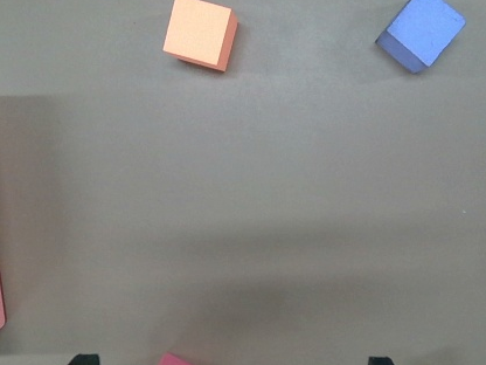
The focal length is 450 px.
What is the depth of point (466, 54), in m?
0.521
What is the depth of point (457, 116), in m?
0.531
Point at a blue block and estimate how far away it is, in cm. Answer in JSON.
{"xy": [428, 23], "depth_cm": 45.9}
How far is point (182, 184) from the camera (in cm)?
55.9
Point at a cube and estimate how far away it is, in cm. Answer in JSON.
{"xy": [202, 27], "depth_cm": 46.9}
